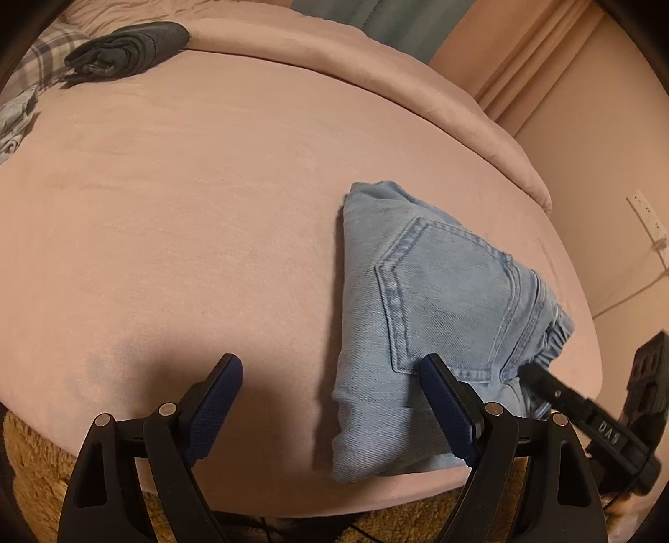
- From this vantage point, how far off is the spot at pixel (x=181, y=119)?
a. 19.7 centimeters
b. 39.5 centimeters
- a
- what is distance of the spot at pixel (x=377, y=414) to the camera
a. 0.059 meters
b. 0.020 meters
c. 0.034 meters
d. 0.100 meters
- d
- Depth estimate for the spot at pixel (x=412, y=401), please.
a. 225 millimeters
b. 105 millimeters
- b
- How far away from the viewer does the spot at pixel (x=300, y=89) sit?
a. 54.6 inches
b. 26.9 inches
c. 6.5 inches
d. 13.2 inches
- d
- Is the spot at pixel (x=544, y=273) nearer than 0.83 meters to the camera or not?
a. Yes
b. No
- a
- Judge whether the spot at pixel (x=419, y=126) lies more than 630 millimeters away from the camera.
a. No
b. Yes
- a
